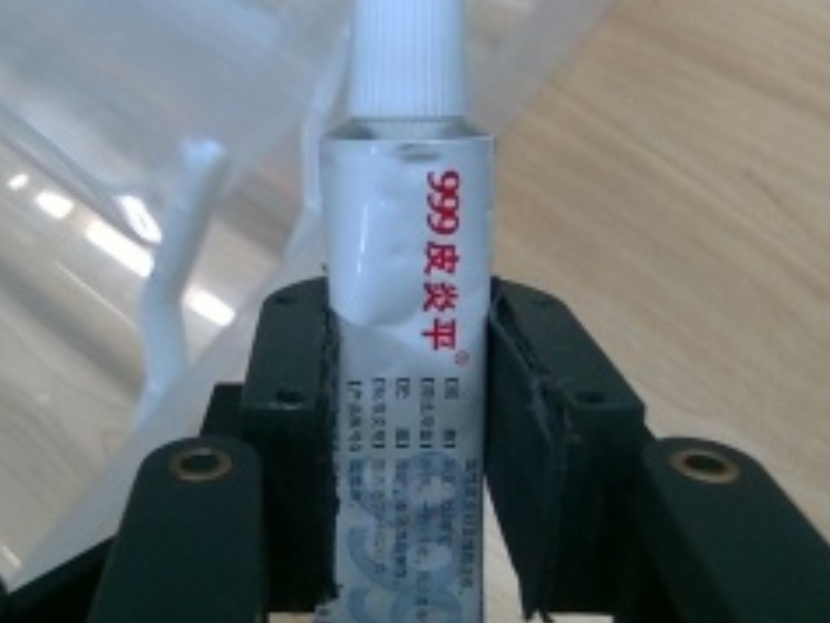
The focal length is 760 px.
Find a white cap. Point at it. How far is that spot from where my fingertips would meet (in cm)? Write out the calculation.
Where the fingertips would meet: at (402, 337), depth ≈ 11.2 cm
White cap: at (407, 82), depth ≈ 8.8 cm
Forward = object depth - fingertip depth = 8.8 - 11.2 = -2.4 cm
Right of the fingertips ≈ -0.1 cm
Down from the fingertips ≈ -3.1 cm
Straight-line distance = √(forward² + right² + down²) = √((-2.4)² + (-0.1)² + (-3.1)²) = 3.9 cm
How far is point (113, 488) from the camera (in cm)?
26.0
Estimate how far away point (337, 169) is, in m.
0.088
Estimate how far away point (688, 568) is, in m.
0.060
